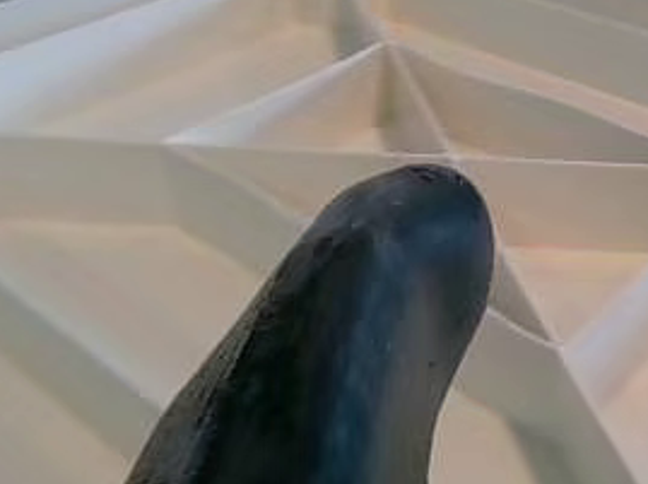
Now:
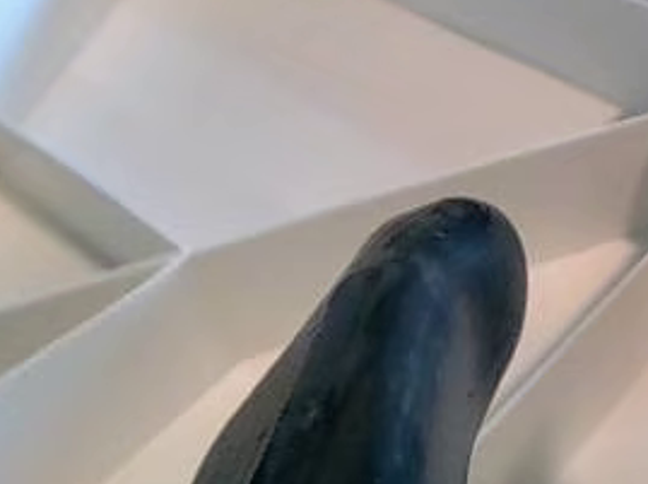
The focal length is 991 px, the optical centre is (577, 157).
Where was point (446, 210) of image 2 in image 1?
on the gripper
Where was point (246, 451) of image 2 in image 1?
on the gripper
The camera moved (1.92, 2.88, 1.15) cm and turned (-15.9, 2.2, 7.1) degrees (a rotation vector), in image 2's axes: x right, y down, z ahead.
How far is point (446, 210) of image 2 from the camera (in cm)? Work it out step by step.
Match in image 1: it moves with the camera, so can't triangulate
Depth by eye ≈ 9.4 cm
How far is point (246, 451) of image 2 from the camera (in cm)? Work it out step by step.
Match in image 1: it moves with the camera, so can't triangulate
Depth by eye ≈ 6.4 cm
